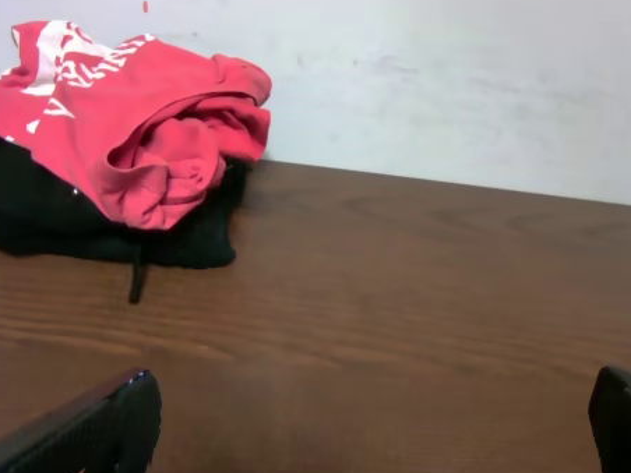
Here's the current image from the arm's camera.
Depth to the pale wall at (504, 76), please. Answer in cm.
55 cm or so.
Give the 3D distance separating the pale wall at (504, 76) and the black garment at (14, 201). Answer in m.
Around 0.53 m.
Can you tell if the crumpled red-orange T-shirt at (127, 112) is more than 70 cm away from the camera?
no
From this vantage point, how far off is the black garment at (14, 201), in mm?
I'd estimate 373 mm.
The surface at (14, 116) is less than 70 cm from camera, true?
yes
